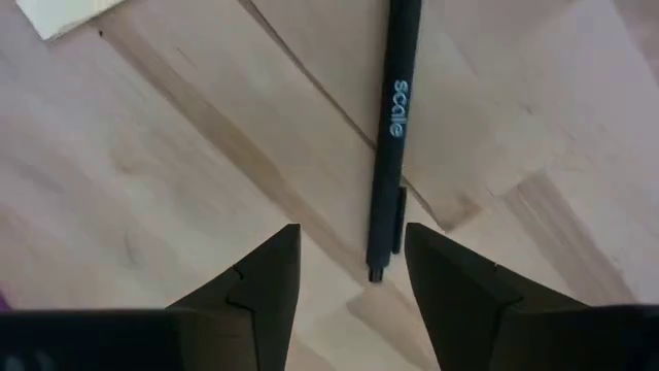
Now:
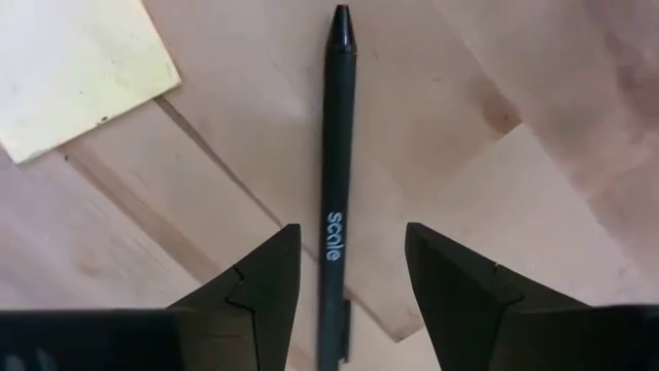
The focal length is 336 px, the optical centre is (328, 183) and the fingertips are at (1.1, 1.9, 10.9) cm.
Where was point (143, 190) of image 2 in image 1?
[188, 70]
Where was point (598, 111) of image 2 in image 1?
out of view
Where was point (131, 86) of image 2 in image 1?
out of view
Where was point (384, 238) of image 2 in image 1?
[445, 119]
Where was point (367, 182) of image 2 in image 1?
[432, 53]
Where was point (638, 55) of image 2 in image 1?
out of view
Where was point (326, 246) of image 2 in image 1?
[390, 119]
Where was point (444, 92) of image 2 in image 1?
out of view
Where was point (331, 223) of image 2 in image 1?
[396, 91]
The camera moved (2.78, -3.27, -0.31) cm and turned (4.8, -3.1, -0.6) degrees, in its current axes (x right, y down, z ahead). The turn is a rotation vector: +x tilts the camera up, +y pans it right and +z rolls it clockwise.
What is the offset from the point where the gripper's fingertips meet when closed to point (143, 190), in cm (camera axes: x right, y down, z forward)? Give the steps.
Match in image 1: (188, 70)
Lens distortion: small
Without the rotation = (188, 70) rotated by (-4.8, 3.1, 0.6) degrees = (213, 101)
Disparity in y = 101 - 190 = -89 px
Pixels from centre = 101 - 183 = -82 px
Depth = (focal length * move down - pixels from centre * move ahead) / disparity = (336 * (-3.27) - (-82) * (-0.31)) / (-89) = (-1098.72 - 25.42) / (-89) = -1124.14 / (-89) = 12.6 cm
Right of the camera = (x - centre x) * depth / focal length = (143 - 328) * 12.6 / 336 = -6.9 cm
Down from the camera = (y - centre y) * depth / focal length = (190 - 183) * 12.6 / 336 = 0.3 cm
From the fingertips = (right, down, depth) - fingertips = (-6.9, 0.3, 12.6) - (1.1, 1.9, 10.9) = (-8.0, -1.6, 1.7) cm
Would the fingertips close on that exact spot? no
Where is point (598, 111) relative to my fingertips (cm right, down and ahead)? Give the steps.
Match in image 1: out of view, so can't triangulate
Estimated depth ≈ 10.0 cm
Right of the camera ≈ 8.2 cm
Down from the camera ≈ -2.1 cm
From the fingertips = (right, down, depth) - fingertips = (8.2, -2.1, 10.0) - (1.1, 1.9, 10.9) = (7.1, -4.0, -0.9) cm
Would the fingertips close on that exact spot? no
